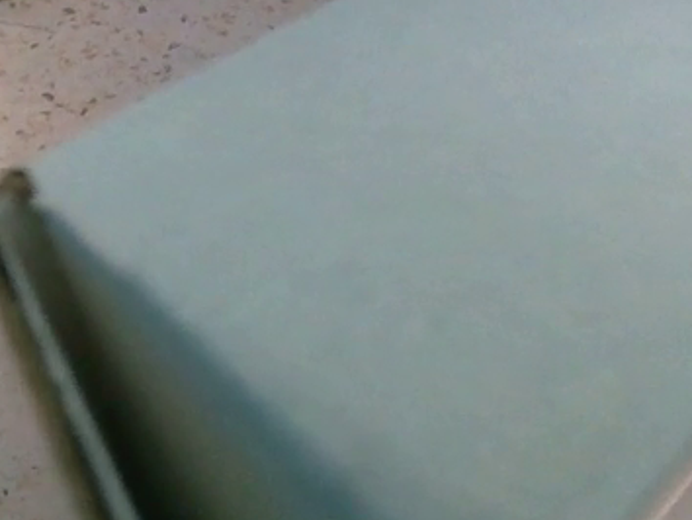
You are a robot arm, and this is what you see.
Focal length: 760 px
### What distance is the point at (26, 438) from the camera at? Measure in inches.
Depth: 6 inches.

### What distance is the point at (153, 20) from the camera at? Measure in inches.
Depth: 9 inches.

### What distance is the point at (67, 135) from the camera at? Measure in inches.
Depth: 8 inches.

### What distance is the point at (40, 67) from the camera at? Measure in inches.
Depth: 8 inches.

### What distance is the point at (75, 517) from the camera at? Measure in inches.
Depth: 6 inches.

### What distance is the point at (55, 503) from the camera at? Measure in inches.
Depth: 6 inches.

